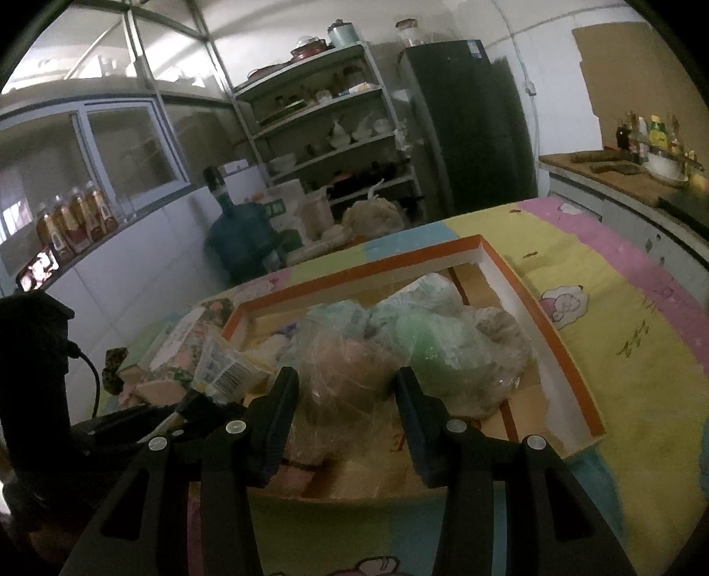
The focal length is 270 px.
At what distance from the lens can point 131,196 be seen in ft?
2.31

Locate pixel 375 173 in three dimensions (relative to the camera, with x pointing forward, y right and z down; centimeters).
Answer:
(177.2, 19.0, -91.2)

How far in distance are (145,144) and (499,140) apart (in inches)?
78.80

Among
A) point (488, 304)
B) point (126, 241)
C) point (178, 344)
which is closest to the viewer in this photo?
point (488, 304)

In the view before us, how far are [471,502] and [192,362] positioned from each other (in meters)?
0.26

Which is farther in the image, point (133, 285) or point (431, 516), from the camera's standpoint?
point (133, 285)

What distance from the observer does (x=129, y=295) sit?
0.57 metres

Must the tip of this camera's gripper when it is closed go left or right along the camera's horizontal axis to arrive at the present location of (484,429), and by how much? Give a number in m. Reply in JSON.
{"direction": "right", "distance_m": 0.079}

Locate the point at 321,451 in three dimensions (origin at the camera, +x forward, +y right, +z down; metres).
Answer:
(0.115, -0.013, 0.070)

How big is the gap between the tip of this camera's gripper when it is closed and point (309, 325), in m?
0.03

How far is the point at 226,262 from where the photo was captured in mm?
1036

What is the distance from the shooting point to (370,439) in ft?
0.35

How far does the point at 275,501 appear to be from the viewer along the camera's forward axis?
13.8 cm

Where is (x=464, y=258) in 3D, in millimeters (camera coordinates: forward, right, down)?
(264, 121, -46)

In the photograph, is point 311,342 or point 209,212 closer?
point 311,342

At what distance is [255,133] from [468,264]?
1.91 m

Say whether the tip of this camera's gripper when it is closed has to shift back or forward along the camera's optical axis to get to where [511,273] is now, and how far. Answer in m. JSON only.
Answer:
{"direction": "forward", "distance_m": 0.060}

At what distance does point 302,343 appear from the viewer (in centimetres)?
12.7

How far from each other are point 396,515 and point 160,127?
1512 mm

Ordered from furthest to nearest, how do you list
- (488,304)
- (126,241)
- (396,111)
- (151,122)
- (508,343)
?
(396,111) > (151,122) > (126,241) > (488,304) > (508,343)

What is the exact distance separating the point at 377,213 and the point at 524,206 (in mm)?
754

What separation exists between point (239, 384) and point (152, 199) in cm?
106.9

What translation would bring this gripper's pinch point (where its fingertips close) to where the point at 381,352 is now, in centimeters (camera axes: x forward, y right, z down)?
(-1.5, 1.3, -1.5)

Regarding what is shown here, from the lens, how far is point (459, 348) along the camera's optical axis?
126 mm

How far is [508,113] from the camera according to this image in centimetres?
124.9

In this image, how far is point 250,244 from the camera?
99.2 centimetres
